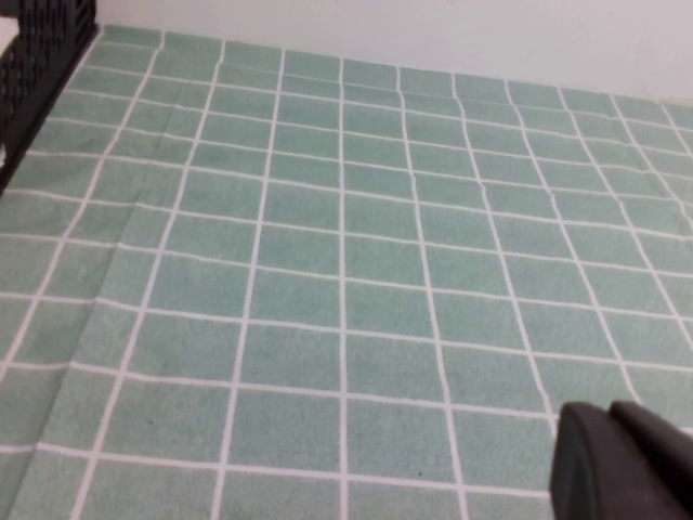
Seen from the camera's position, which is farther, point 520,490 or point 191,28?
point 191,28

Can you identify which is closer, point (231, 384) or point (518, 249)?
point (231, 384)

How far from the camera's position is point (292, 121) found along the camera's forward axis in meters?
0.477

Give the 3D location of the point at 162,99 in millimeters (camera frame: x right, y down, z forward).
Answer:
(-124, -120, 467)

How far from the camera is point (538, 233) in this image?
42.2 cm

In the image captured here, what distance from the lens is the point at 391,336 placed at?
0.330 metres

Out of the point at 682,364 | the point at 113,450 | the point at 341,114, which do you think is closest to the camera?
the point at 113,450

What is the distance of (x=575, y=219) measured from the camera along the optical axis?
0.441 metres

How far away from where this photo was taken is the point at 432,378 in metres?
0.315

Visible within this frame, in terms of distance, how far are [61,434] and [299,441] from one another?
0.308 feet

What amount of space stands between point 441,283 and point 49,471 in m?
0.217

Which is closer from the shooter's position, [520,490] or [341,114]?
[520,490]

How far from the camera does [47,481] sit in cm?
24.2

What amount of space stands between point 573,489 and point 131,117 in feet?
1.332

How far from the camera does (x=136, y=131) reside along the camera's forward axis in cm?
42.9

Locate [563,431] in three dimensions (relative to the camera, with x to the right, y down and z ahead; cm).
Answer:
(3.8, 2.8, 11.1)

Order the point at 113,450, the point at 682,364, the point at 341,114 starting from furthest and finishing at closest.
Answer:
the point at 341,114 → the point at 682,364 → the point at 113,450

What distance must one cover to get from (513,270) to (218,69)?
0.284 metres

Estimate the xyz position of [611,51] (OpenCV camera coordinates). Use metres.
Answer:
(0.243, -0.193, 0.587)

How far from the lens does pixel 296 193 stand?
0.409 metres

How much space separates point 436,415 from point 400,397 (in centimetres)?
1.8

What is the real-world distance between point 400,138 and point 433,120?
4.5cm

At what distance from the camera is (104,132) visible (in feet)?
1.384
